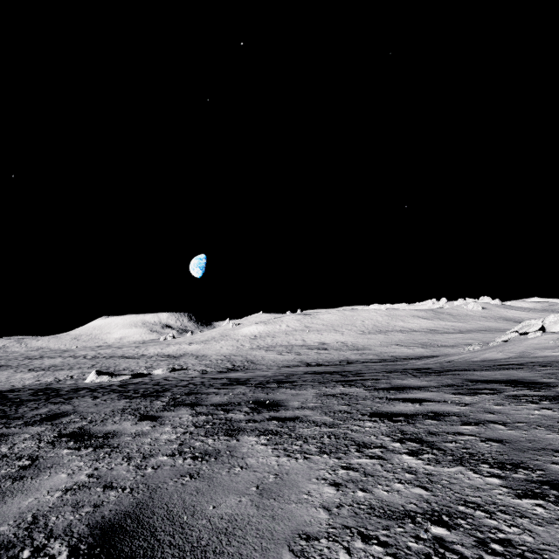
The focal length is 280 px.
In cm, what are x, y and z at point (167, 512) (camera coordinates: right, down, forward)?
(-65, 134, 161)

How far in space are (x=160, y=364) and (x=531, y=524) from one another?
46.3 m

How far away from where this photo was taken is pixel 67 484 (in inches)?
83.2

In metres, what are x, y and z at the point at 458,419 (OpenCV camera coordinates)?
(1.91, 1.49, 2.97)

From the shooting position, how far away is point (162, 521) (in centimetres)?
152

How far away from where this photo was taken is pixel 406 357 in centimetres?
3052

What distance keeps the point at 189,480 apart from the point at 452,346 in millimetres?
45394

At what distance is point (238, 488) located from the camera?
1.83 meters

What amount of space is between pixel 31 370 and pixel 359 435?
60159mm

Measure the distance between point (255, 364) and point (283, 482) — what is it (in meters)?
34.1

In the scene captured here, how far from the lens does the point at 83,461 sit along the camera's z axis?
8.57ft

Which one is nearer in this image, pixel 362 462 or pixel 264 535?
pixel 264 535

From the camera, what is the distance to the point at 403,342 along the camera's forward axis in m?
45.9

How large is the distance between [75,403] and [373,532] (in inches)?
346

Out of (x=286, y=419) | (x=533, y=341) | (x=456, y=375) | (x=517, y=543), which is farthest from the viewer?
(x=533, y=341)

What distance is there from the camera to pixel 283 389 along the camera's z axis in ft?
23.0

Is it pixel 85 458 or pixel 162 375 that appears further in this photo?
pixel 162 375

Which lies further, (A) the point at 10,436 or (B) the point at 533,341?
(B) the point at 533,341

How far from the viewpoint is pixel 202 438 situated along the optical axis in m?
3.11

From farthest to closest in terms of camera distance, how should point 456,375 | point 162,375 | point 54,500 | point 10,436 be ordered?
point 162,375
point 456,375
point 10,436
point 54,500

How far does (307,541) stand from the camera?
1.25 m

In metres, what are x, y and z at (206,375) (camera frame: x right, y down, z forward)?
(-6.14, 8.06, 23.55)

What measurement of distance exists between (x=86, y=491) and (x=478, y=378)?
20.3 ft
